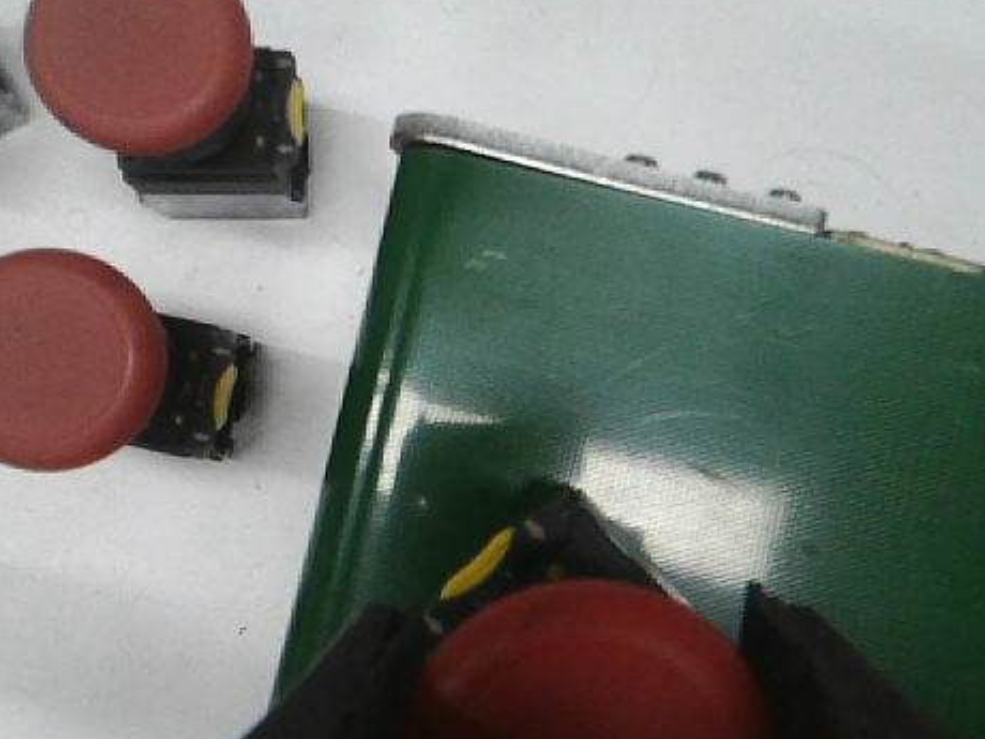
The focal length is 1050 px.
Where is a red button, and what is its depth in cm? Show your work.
Position in the image: (46, 343)
Opposite edges: (48, 249), (48, 468)
Apparent size = 468 - 249 = 219 px
Actual size ≈ 3.7 cm
Distance = focal length * actual size / apparent size = 1050 * 3.7 / 219 = 17.7 cm
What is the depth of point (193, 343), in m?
0.21
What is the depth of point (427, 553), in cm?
18.6
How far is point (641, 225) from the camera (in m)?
0.19
